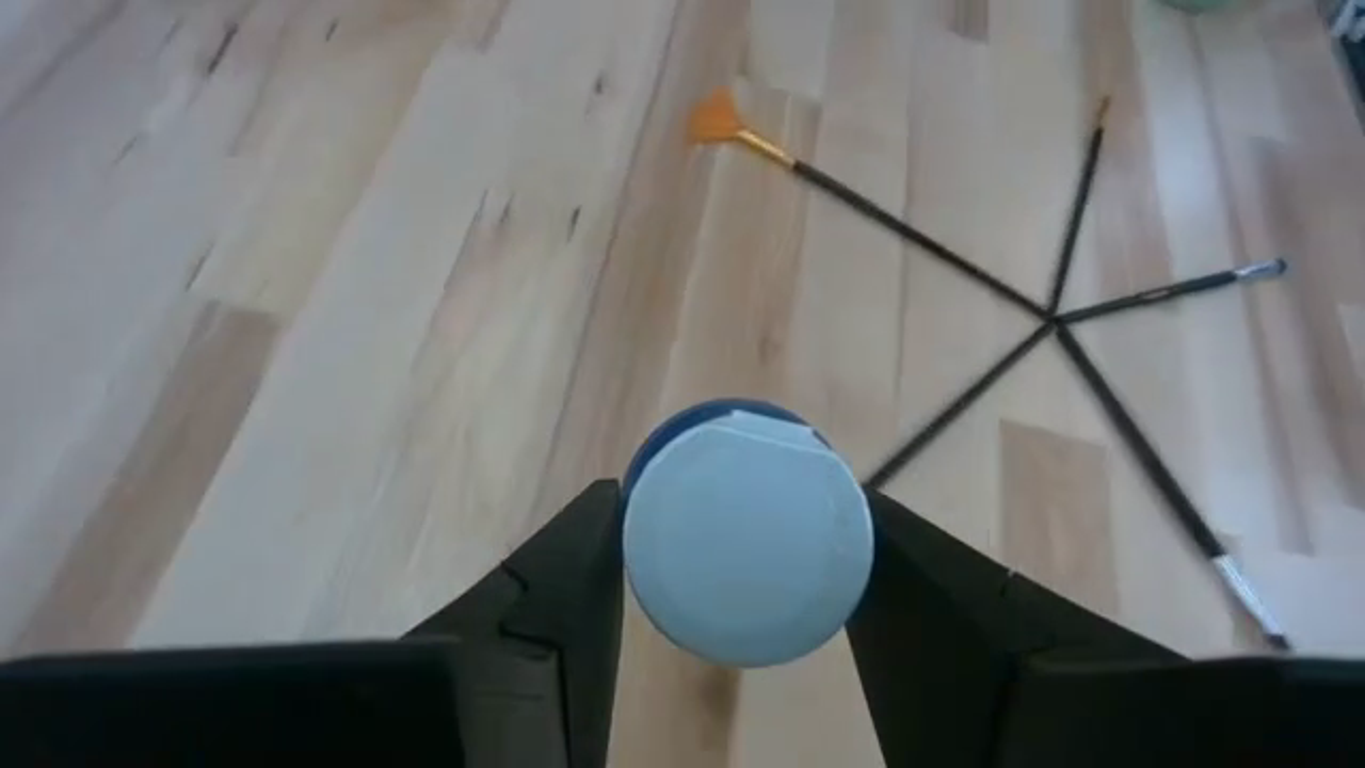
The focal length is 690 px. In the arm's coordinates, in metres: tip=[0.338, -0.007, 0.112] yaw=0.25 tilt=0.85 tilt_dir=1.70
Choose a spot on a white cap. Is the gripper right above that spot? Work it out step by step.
White cap: pixel (747, 530)
Where the gripper would land: (750, 510)
Gap right in the picture ≈ -0.007 m
Gap up in the picture ≈ -0.012 m
Picture right, in the arm's axes = (cos(yaw), sin(yaw)) = (cos(0.25), sin(0.25)) = (0.969, 0.247)
Picture up, in the arm's axes = (-sin(yaw), cos(yaw)) = (-0.247, 0.969)
Move = gap right · picture right + gap up · picture up = -0.007 · (0.969, 0.247) + (-0.012) · (-0.247, 0.969) = (-0.004, -0.013) m
Target = tip + move = (0.338, -0.007) + (-0.004, -0.013) = (0.334, -0.020) m
Distance to move = √((-0.004)² + (-0.013)²) = 0.014 m
Lined up (within 0.02 m)? 0.014 < 0.02, so yes
